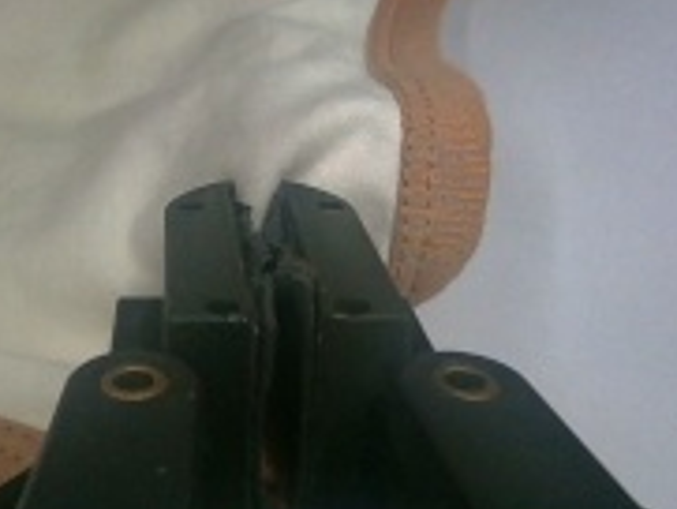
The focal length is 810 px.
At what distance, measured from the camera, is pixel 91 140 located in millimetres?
159

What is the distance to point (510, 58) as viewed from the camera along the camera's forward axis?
173mm

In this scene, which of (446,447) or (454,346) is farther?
(454,346)

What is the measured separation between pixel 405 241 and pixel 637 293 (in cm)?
5.2

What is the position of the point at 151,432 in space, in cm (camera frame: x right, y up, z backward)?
(-1.5, -1.4, -6.5)

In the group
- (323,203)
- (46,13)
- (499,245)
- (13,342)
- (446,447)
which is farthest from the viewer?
(46,13)

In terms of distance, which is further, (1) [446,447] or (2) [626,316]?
(2) [626,316]

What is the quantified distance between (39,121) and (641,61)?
123 mm

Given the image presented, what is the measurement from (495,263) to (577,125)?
1.35 inches

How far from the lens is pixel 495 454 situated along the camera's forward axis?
2.62 inches

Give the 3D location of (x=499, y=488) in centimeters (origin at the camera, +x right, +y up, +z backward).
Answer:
(1.1, -1.7, -6.3)

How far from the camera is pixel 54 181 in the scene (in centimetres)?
15.5

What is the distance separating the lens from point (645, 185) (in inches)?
6.43

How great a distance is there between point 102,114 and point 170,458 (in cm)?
11.7

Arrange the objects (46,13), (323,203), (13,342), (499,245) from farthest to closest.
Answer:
1. (46,13)
2. (499,245)
3. (13,342)
4. (323,203)

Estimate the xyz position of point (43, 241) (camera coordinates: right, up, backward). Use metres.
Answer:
(-0.055, 0.002, -0.143)

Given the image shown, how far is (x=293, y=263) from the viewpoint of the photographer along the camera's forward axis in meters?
0.089

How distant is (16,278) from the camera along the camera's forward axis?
14.1 centimetres

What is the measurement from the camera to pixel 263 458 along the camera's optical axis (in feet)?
0.281

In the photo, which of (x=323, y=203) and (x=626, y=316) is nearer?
(x=323, y=203)

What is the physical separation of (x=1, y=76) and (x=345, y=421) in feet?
0.425

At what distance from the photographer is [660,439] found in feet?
0.475

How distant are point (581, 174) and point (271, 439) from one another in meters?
0.099
